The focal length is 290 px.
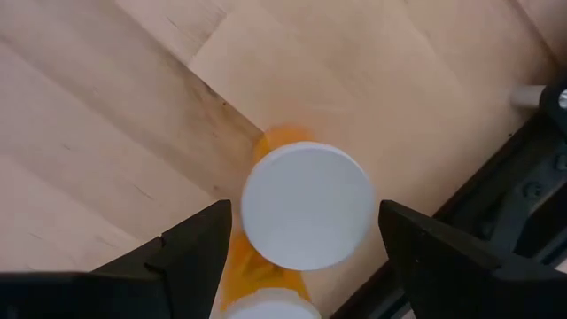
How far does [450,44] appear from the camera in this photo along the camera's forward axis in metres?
0.148

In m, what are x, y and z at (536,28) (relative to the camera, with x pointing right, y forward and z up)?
(0.135, 0.150, 0.069)

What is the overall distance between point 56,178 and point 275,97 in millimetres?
119

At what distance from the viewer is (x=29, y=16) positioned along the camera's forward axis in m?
0.126

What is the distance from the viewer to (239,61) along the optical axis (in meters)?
0.140

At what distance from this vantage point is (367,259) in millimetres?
177

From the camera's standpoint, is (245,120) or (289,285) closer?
(289,285)

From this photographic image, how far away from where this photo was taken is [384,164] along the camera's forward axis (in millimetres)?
161

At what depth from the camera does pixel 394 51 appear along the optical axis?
146mm

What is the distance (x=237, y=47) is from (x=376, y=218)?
121 millimetres

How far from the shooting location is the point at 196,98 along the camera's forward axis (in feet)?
0.466

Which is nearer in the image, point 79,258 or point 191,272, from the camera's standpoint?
point 191,272

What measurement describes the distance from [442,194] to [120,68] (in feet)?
0.614

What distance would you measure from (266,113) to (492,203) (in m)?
0.133

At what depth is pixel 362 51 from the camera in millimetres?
144

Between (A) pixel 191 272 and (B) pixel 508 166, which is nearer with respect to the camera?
(A) pixel 191 272

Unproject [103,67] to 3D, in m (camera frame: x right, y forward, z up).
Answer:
(-0.084, 0.134, 0.043)

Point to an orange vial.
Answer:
[308, 206]
